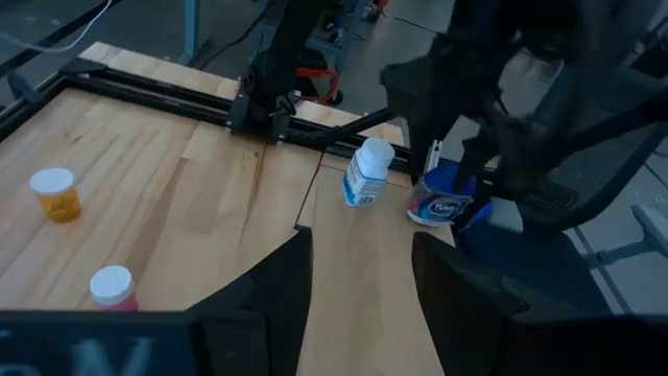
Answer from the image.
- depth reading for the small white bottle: 41.4 cm.
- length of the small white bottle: 9.2 cm.
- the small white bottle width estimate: 5.2 cm.
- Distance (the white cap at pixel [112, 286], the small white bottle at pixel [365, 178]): 30.6 cm.
